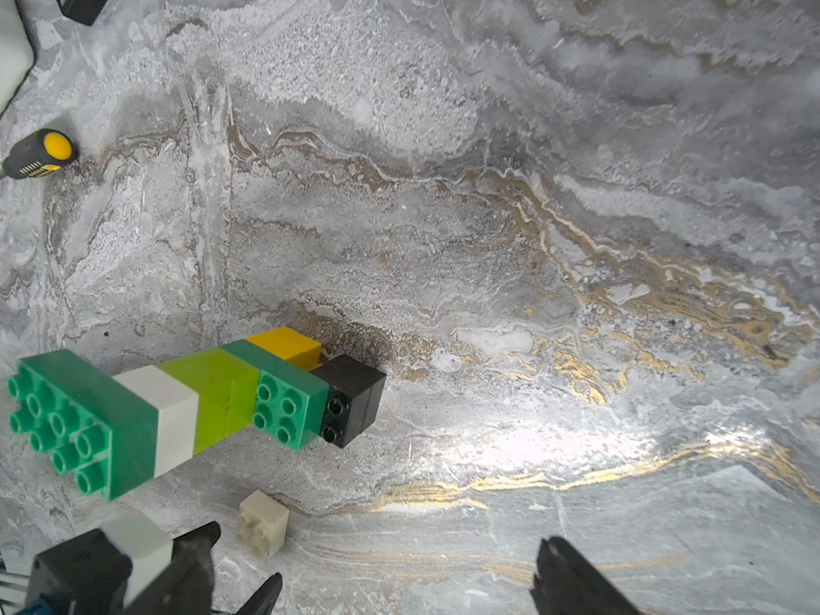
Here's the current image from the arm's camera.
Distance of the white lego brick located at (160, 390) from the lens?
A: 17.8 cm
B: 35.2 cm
A

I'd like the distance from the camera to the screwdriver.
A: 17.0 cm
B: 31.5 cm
B

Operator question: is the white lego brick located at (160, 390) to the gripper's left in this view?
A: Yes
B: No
A

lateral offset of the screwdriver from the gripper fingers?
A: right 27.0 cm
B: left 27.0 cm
B

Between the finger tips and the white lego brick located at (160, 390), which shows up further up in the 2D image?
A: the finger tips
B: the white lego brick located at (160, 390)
B

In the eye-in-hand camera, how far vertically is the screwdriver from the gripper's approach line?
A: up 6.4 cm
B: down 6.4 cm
A

